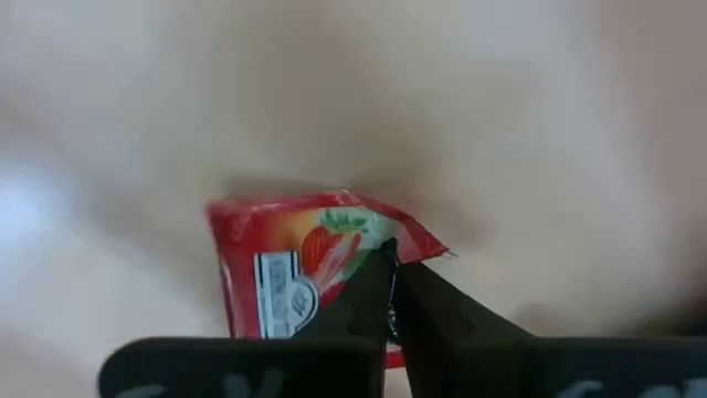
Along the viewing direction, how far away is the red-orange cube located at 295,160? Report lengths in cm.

I'd need a view that shows the red-orange cube, and this one doesn't.

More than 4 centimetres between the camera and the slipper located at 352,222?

This image doesn't seem to have a slipper in it.

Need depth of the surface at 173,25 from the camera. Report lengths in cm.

7.7 centimetres

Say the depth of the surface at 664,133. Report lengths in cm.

9.7 centimetres

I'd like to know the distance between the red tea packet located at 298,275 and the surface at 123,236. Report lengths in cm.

5.1 centimetres

